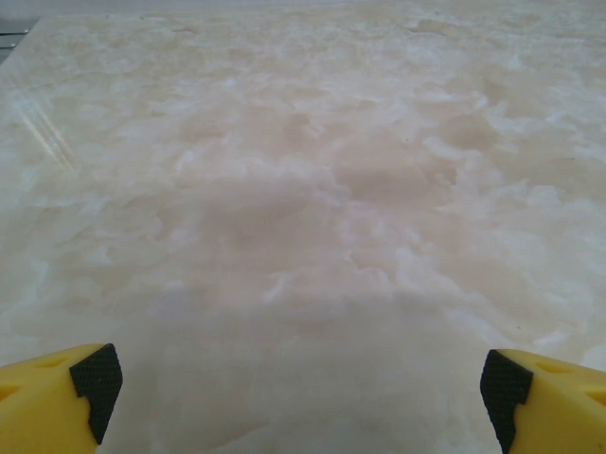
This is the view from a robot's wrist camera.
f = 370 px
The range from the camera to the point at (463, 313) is 162 mm.
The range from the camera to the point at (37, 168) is 227 mm.
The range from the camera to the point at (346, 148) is 229 mm.
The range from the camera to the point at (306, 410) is 140 mm.
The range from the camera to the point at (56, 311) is 168 mm.
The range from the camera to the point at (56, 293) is 174 mm.
